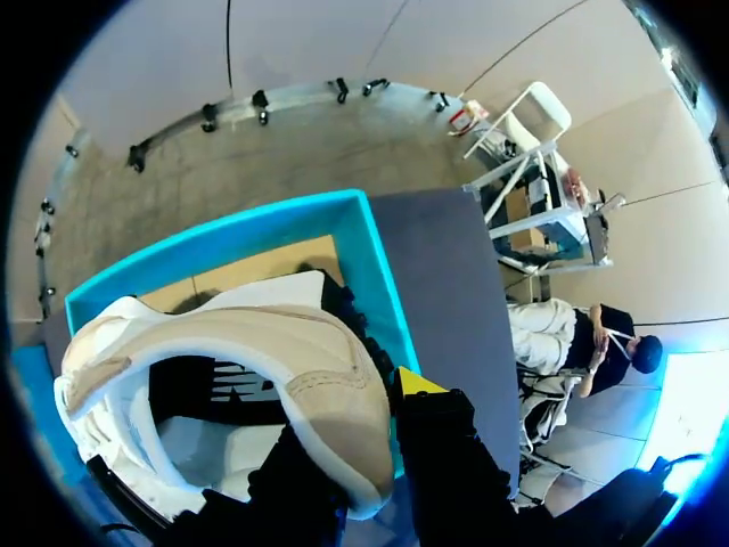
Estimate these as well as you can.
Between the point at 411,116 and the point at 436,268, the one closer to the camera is the point at 436,268.
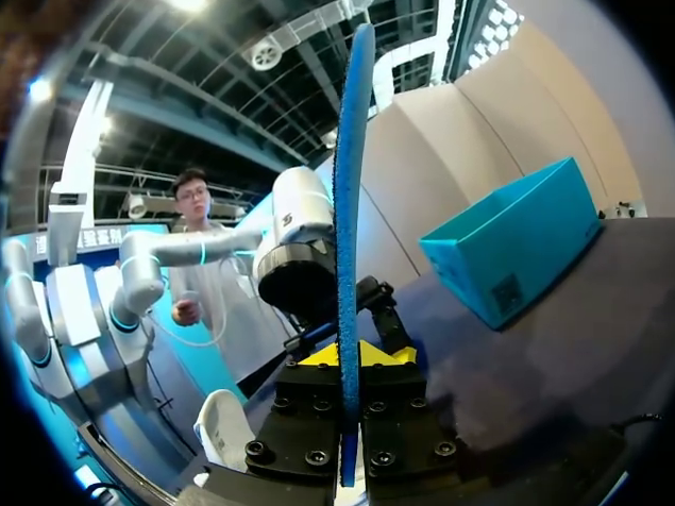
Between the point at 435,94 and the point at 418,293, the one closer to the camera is the point at 418,293.
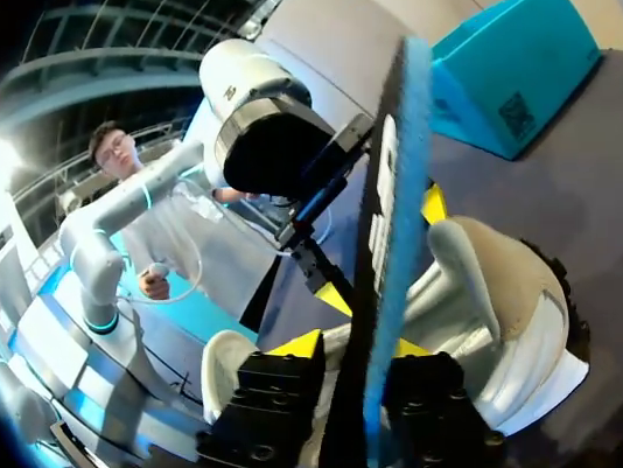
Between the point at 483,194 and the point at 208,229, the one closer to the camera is the point at 483,194.
